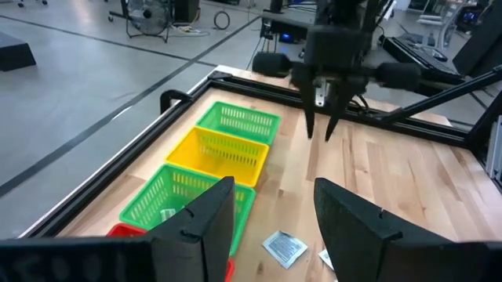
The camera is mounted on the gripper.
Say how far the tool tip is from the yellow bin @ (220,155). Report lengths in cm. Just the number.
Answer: 40.8
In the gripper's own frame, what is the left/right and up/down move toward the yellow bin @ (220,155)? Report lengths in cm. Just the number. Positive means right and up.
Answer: -7.6, -14.2
